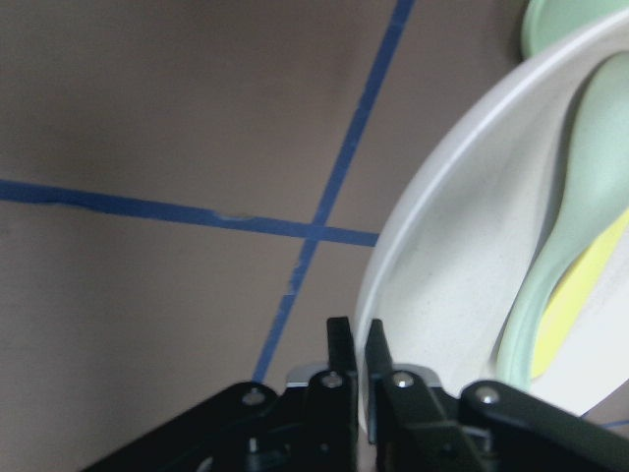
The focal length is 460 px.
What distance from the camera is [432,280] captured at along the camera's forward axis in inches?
6.34

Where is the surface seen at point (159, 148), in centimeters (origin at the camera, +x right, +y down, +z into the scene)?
(-7.7, -4.1, 21.8)

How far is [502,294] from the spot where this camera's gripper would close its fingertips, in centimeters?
6.5

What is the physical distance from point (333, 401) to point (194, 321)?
0.187 m

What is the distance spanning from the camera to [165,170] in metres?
0.224

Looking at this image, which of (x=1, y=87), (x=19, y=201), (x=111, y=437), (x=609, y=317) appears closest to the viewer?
(x=1, y=87)

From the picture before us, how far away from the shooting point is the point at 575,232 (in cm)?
16.6

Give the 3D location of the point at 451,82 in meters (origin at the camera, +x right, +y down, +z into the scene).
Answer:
(0.072, -0.085, 0.256)

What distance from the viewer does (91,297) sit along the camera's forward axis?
0.796 feet

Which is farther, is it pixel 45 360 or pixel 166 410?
pixel 166 410

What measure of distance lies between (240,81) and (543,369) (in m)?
0.201

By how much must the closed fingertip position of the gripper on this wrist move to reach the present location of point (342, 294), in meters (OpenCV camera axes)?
(0.002, 0.001, 0.146)

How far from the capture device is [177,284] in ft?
0.843

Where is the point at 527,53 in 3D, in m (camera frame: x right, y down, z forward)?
(0.117, -0.104, 0.263)

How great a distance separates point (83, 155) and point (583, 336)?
0.254 meters

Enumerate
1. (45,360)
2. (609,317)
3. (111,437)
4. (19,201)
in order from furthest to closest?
1. (111,437)
2. (45,360)
3. (609,317)
4. (19,201)

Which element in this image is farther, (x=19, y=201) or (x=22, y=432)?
(x=22, y=432)

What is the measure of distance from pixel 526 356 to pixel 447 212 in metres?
0.096

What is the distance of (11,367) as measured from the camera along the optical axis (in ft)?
0.805

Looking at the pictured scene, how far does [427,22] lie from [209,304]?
0.640ft

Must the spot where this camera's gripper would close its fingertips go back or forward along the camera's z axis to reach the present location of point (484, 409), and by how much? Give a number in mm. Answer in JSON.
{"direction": "back", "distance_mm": 57}

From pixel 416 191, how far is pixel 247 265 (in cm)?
16.2

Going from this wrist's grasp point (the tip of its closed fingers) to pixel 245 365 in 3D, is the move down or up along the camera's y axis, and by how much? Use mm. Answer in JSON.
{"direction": "down", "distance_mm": 48}

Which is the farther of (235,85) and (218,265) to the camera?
(218,265)

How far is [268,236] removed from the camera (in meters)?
0.263

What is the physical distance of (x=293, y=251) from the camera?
274mm

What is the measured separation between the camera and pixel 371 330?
0.475 feet
